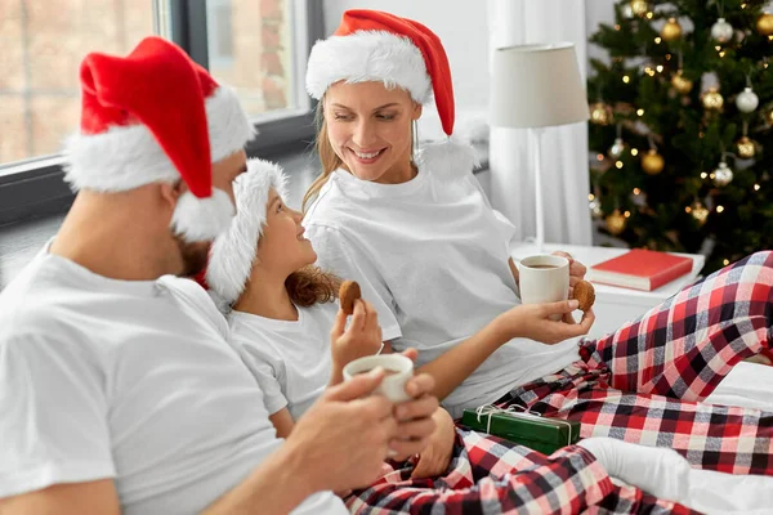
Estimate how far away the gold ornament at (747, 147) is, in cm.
317.5
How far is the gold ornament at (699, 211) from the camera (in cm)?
329.3
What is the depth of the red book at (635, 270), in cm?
267.8
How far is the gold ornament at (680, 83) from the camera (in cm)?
322.5
